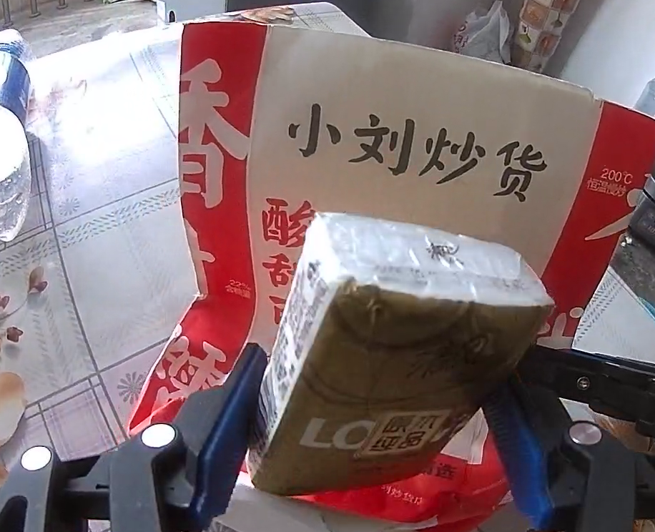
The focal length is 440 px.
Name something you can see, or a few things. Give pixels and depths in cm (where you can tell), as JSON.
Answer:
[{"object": "blue label", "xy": [9, 84]}, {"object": "small olive-brown plastic-wrapped packet", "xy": [393, 360], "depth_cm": 8.2}]

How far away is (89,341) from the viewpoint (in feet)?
0.610

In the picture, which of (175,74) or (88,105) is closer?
(88,105)

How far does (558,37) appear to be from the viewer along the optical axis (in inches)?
51.31

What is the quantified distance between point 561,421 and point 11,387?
217 mm

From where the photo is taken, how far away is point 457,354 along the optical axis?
0.278 ft

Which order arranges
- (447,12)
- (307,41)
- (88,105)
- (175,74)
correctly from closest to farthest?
(307,41) < (88,105) < (175,74) < (447,12)

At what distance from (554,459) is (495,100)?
99 mm

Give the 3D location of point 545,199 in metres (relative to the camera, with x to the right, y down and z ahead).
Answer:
(0.071, -0.022, 0.130)

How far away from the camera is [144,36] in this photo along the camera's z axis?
14.65 inches

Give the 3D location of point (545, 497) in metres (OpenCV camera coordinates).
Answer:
(0.038, 0.043, 0.065)

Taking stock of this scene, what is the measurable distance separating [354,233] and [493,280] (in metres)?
0.030

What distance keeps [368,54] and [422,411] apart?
9.8 cm

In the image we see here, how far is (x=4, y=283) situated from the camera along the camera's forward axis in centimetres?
19.4

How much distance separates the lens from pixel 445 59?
0.113 meters

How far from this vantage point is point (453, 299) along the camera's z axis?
77 millimetres

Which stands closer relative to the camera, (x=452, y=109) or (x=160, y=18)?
(x=452, y=109)

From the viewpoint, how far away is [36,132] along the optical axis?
271 mm
